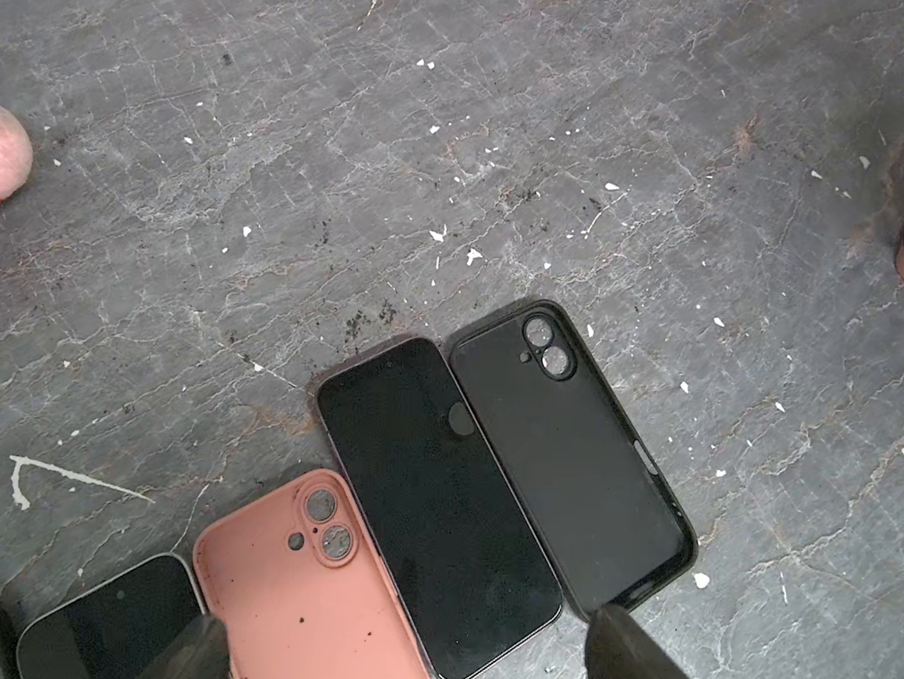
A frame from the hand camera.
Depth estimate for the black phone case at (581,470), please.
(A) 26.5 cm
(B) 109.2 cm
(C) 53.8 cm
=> (A)
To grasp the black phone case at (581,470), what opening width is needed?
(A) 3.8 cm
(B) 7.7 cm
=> (B)
